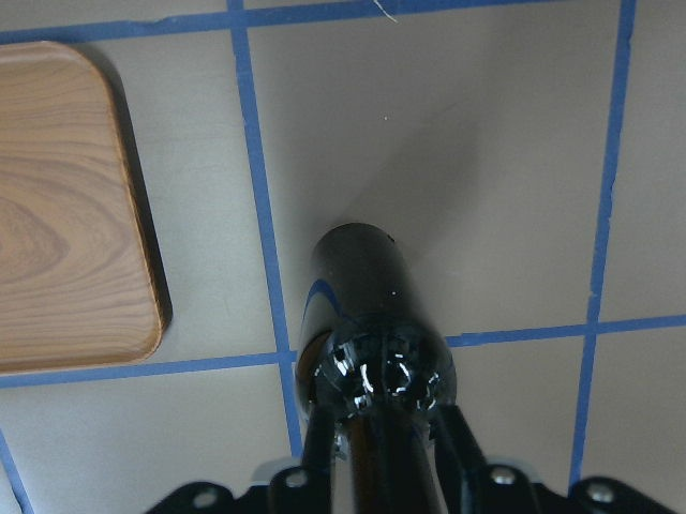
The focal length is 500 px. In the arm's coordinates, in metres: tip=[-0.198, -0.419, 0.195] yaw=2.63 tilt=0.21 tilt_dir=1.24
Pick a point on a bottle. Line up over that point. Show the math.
Bottle: at (358, 277)
Going straight down, the gripper lands at: (374, 373)
Offset right in the image ≈ -0.002 m
Offset up in the image ≈ 0.014 m
Image right, in the arm's axes = (cos(yaw), sin(yaw)) = (cos(2.63), sin(2.63)) = (-0.872, 0.490)
Image up, in the arm's axes = (-sin(yaw), cos(yaw)) = (-0.490, -0.872)
Move = offset right · image right + offset up · image up = -0.002 · (-0.872, 0.490) + 0.014 · (-0.490, -0.872) = (-0.005, -0.013) m
Target = tip + move = (-0.198, -0.419) + (-0.005, -0.013) = (-0.203, -0.432) m
Length of the move = √((-0.005)² + (-0.013)²) = 0.014 m
Lined up before moving (within 0.02 m)? 0.014 < 0.02, so yes
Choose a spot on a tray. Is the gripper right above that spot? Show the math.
Tray: at (65, 213)
Going straight down, the gripper lands at: (374, 373)
Offset right in the image ≈ -0.197 m
Offset up in the image ≈ 0.032 m
Image right, in the arm's axes = (cos(yaw), sin(yaw)) = (cos(2.63), sin(2.63)) = (-0.872, 0.490)
Image up, in the arm's axes = (-sin(yaw), cos(yaw)) = (-0.490, -0.872)
Move = offset right · image right + offset up · image up = -0.197 · (-0.872, 0.490) + 0.032 · (-0.490, -0.872) = (0.156, -0.124) m
Target = tip + move = (-0.198, -0.419) + (0.156, -0.124) = (-0.042, -0.543) m
Length of the move = √(0.156² + (-0.124)²) = 0.199 m
Lined up (within 0.02 m)? 0.199 ≥ 0.02, so no
